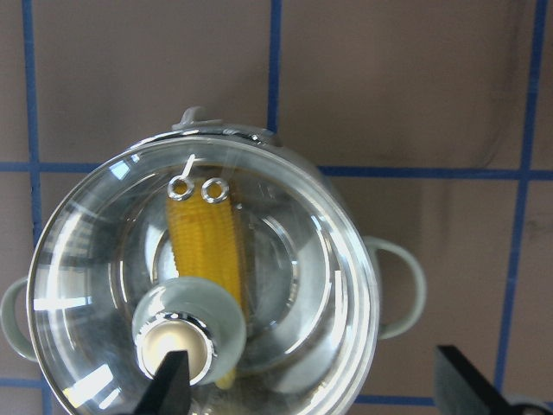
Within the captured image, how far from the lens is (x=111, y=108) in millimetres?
391

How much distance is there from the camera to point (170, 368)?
129mm

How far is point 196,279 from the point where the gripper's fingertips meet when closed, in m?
0.106

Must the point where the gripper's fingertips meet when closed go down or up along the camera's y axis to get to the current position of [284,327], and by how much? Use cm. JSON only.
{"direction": "down", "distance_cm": 4.8}

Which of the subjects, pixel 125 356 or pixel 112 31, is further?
pixel 112 31

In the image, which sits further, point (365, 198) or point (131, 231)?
point (365, 198)

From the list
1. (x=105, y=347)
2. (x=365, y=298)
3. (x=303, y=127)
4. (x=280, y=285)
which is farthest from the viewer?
(x=303, y=127)

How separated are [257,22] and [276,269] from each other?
23.0 centimetres

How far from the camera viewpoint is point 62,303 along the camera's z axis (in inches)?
11.31

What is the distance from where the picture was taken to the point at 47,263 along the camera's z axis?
0.903 feet

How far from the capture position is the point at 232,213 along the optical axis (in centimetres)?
32.1

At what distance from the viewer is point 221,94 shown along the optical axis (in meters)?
0.384

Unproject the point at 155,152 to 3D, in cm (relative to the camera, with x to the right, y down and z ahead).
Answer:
(-8.5, -3.5, 26.8)

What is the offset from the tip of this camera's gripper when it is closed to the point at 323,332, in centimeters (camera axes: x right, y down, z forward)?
(2.3, 4.4, 16.8)

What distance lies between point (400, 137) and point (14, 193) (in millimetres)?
392

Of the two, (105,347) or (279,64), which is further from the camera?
(279,64)

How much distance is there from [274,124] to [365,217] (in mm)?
127

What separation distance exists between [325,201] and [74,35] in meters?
0.304

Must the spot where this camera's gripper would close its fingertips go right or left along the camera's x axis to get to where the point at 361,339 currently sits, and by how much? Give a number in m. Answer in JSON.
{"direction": "right", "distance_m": 0.045}

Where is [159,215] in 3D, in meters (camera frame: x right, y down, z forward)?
(-0.099, 0.009, 0.324)

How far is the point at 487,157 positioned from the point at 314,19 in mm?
210

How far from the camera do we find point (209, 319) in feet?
0.732

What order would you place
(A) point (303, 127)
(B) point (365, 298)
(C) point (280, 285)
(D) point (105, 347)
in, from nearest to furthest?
1. (B) point (365, 298)
2. (D) point (105, 347)
3. (C) point (280, 285)
4. (A) point (303, 127)

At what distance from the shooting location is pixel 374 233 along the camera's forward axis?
15.59 inches

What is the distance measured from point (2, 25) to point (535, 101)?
51.5 cm

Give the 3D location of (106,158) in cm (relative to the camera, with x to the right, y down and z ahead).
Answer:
(-17.5, -4.6, 39.8)

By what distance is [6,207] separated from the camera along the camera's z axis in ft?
1.344
